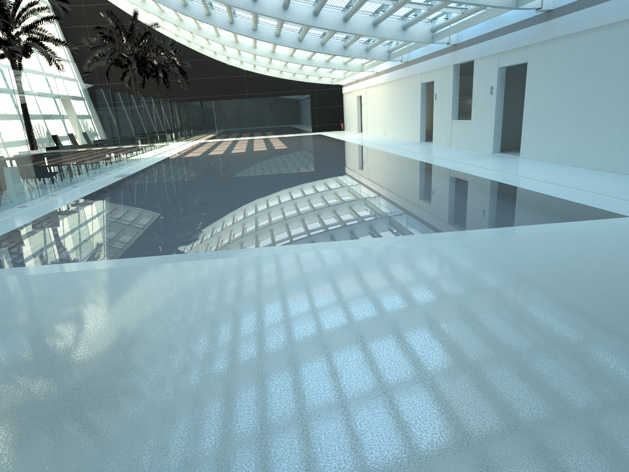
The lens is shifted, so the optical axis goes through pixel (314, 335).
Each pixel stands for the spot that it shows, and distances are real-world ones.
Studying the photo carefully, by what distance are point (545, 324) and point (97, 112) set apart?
58.1 feet

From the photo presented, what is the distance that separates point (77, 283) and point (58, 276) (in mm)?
415

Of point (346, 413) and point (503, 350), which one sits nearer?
point (346, 413)

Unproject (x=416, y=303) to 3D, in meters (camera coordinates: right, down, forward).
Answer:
(0.79, -0.25, 4.15)

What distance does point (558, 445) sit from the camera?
2.35m

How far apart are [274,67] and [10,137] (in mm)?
26126

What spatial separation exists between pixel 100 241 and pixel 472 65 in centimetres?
1723

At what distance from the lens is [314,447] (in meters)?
2.45

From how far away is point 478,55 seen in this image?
626 inches

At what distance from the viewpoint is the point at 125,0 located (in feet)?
103

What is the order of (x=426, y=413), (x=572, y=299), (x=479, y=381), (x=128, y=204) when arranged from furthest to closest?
(x=128, y=204) → (x=572, y=299) → (x=479, y=381) → (x=426, y=413)

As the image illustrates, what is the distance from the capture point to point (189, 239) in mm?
7091

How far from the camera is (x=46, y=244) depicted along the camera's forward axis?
739cm

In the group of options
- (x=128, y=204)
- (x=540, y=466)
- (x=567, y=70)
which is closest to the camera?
(x=540, y=466)

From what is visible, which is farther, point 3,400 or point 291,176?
point 291,176

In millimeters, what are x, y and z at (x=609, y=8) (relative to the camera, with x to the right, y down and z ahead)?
(5518, -6107, 10012)

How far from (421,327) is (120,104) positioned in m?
20.7

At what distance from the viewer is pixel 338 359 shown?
3.29m

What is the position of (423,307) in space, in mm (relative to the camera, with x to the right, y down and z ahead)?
(826, -213, 4059)

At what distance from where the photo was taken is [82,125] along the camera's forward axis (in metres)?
15.8

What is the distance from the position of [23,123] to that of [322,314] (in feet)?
36.0

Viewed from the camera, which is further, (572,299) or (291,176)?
(291,176)

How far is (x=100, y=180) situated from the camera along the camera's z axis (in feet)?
50.1
